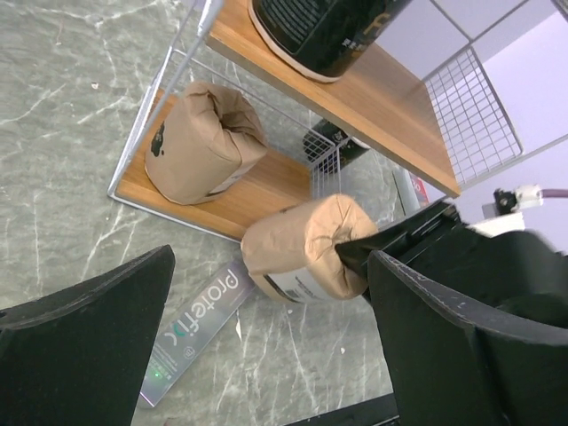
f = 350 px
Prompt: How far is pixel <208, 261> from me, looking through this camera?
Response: Pixel <208, 261> sits about 0.44 m away.

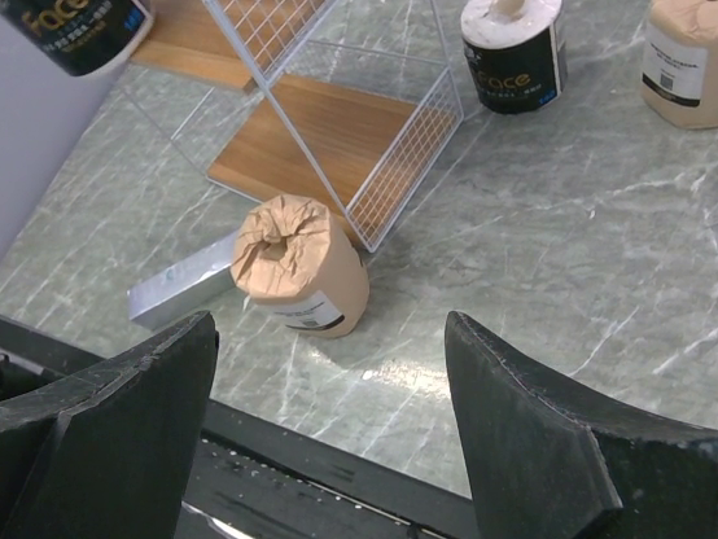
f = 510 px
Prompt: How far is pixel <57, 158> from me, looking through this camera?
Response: Pixel <57, 158> sits about 0.89 m away.

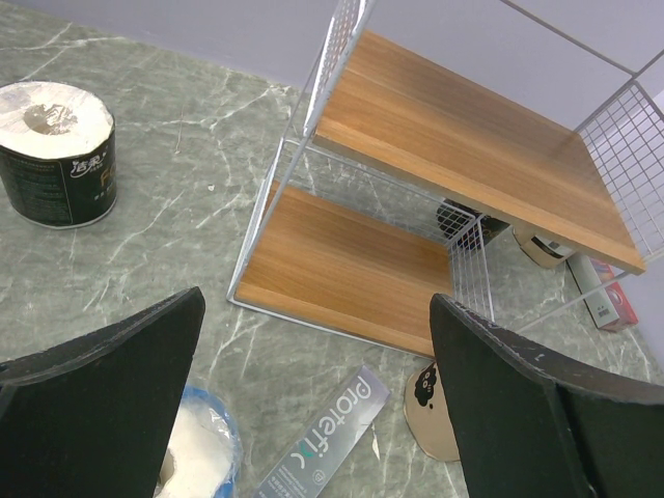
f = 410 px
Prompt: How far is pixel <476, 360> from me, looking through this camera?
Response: Pixel <476, 360> sits about 0.10 m away.

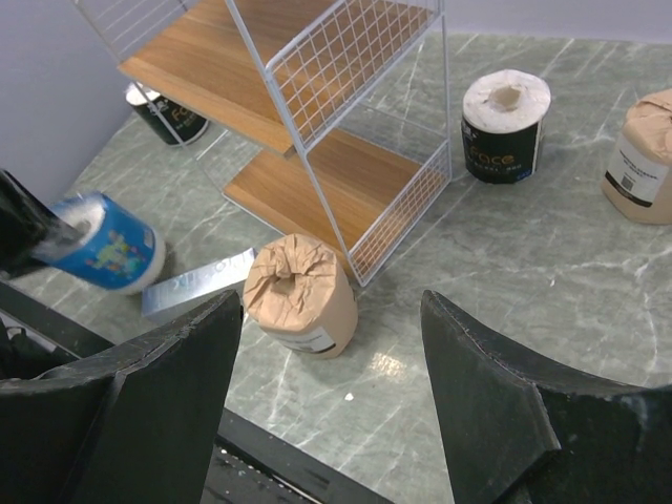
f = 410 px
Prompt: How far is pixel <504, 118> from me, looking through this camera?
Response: Pixel <504, 118> sits about 0.47 m away.

